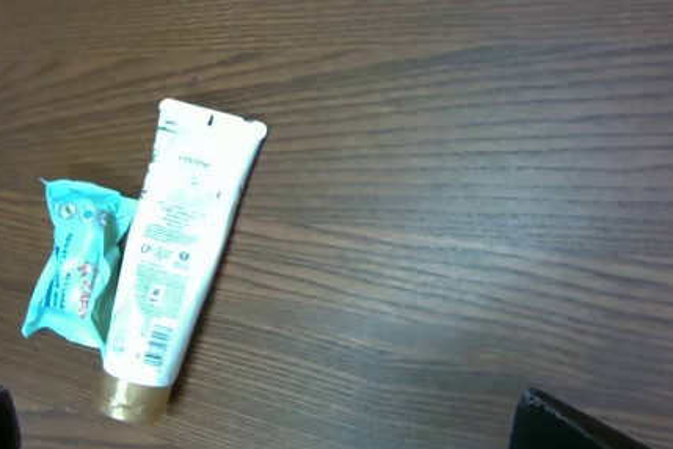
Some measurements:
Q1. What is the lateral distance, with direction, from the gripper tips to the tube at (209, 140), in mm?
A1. Left: 38 millimetres

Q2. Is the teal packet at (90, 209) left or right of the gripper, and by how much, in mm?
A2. Left: 127 millimetres

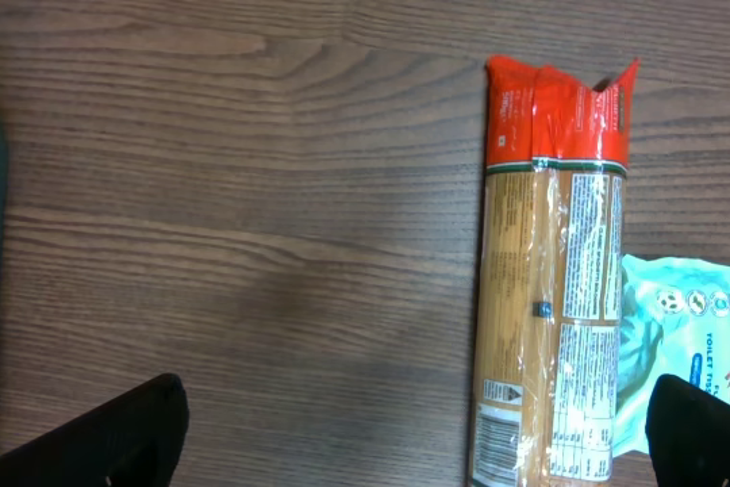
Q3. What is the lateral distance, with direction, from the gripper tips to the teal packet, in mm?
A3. Right: 150 millimetres

